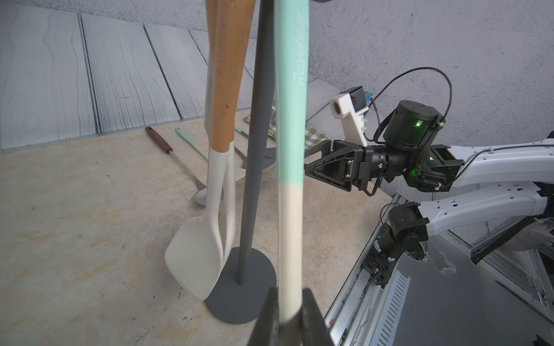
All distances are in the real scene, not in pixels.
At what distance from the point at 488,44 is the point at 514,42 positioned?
0.046 m

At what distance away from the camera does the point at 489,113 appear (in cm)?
54.8

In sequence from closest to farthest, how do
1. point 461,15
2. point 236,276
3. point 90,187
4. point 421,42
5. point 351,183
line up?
point 351,183 < point 236,276 < point 90,187 < point 461,15 < point 421,42

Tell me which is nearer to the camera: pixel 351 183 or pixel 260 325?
pixel 260 325

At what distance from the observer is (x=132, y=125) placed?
587 millimetres

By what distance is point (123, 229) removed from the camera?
1.238ft

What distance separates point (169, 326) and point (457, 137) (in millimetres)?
861

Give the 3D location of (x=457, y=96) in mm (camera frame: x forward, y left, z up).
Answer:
(577, -516, 244)

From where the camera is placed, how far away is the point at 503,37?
482mm

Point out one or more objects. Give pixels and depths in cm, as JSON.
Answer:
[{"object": "handle", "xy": [290, 239], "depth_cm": 6.4}]

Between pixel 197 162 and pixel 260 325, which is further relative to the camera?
pixel 197 162

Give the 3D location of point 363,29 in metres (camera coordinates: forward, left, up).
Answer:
(0.659, -0.272, 0.490)

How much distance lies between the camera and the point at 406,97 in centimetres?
65.1

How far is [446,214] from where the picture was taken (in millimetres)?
428

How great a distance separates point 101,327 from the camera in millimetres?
281

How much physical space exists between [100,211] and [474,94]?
0.972 metres

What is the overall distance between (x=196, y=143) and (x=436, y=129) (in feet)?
1.940

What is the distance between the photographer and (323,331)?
0.065 meters
